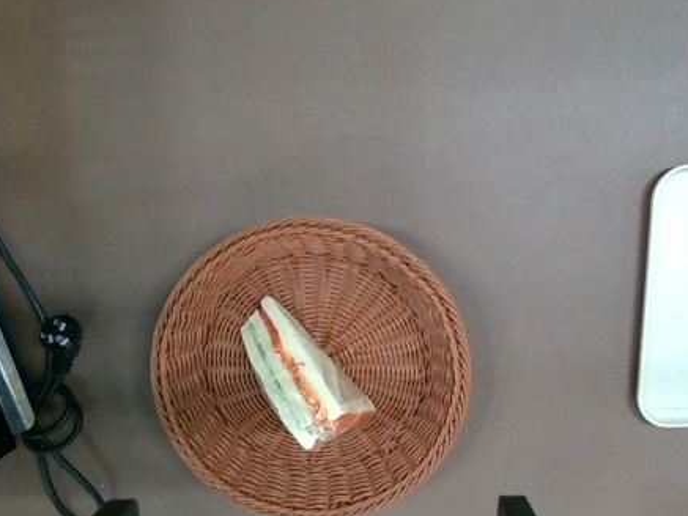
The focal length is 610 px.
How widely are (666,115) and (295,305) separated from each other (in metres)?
0.401

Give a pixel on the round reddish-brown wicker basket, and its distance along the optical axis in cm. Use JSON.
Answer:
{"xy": [205, 434], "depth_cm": 59.8}

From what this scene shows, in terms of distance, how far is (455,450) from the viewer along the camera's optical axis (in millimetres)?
619

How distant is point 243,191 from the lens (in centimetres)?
60.3

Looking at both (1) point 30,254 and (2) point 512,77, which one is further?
(1) point 30,254

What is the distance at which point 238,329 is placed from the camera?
60.3 cm

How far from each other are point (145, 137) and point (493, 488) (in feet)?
1.630

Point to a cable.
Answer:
(49,389)

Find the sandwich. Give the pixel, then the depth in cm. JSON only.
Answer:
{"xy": [304, 375], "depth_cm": 51.7}

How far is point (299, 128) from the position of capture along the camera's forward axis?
0.593 meters

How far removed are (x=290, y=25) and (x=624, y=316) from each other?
429 mm

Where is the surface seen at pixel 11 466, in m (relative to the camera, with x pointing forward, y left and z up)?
(0.647, 0.342, -0.217)

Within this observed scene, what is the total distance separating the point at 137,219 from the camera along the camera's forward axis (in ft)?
2.009

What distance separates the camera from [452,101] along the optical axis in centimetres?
58.1

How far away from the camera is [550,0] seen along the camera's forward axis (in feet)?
1.856

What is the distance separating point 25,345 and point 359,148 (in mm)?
381

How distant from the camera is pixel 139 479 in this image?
0.643 m

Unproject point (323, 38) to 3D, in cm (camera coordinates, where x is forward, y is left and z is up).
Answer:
(58.3, 1.7, 20.2)
